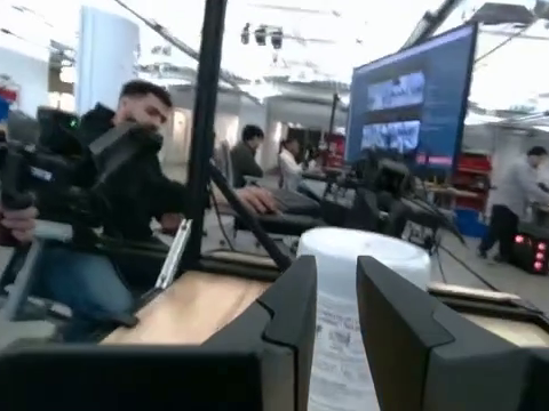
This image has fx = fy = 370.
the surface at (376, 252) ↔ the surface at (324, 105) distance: 5.1 meters
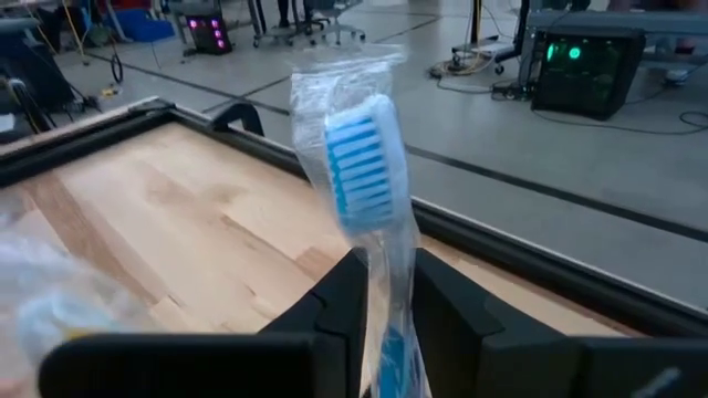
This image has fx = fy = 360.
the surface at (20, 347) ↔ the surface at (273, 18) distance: 5.4 meters
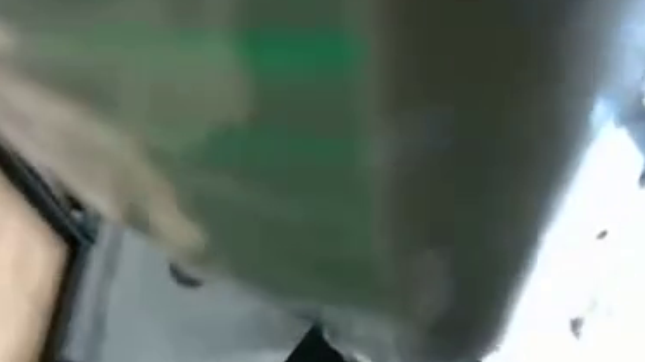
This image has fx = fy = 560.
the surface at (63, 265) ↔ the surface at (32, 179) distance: 0.1 meters
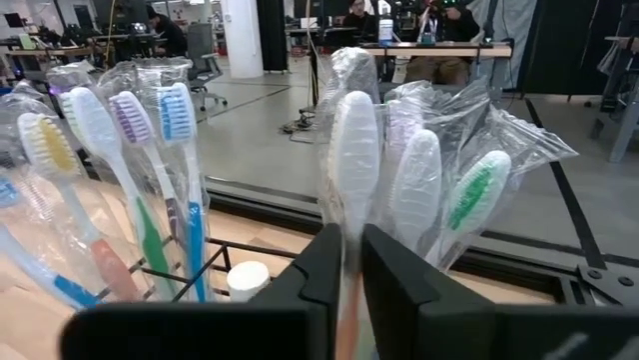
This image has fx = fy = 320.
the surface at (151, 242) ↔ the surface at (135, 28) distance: 5.0 meters
